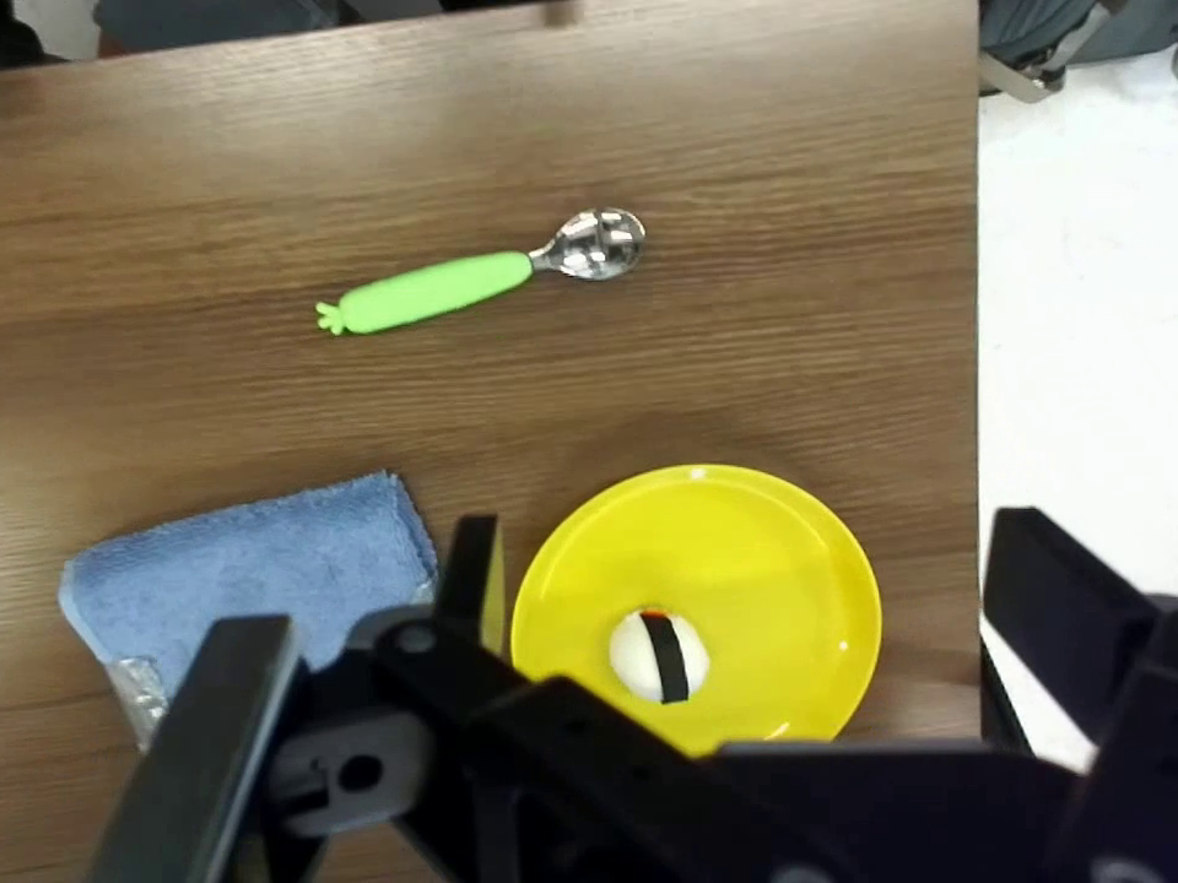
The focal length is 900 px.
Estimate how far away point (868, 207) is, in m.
0.412
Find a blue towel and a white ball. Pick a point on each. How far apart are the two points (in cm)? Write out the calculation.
Blue towel: pixel (318, 556), depth ≈ 42.3 cm
White ball: pixel (657, 645), depth ≈ 45.4 cm
Offset in the image plane ≈ 16.8 cm
Depth offset = 45.4 − 42.3 = 3.1 cm
Distance = √(offset in the image plane² + depth offset²) = √(16.8² + 3.1²) = 17.1 cm
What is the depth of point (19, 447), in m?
0.427
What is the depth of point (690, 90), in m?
0.397
